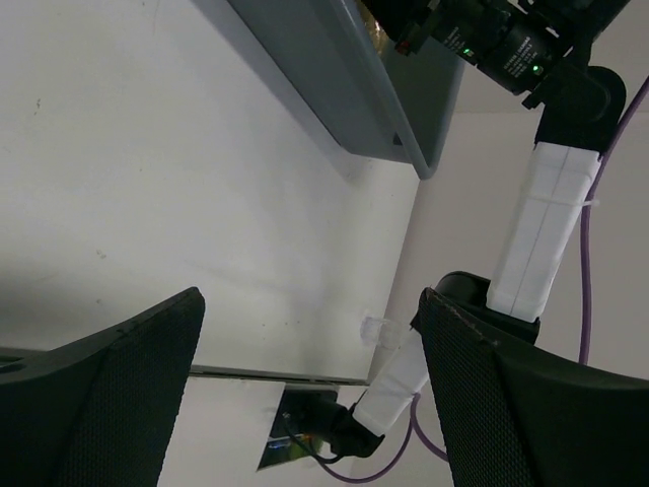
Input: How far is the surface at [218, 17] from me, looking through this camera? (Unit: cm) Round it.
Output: 39 cm
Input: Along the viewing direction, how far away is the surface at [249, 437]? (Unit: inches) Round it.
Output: 22 in
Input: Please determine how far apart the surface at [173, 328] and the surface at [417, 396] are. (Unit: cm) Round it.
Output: 54 cm
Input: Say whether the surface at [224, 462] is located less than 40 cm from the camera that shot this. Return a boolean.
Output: false
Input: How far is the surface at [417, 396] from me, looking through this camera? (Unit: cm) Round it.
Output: 59 cm
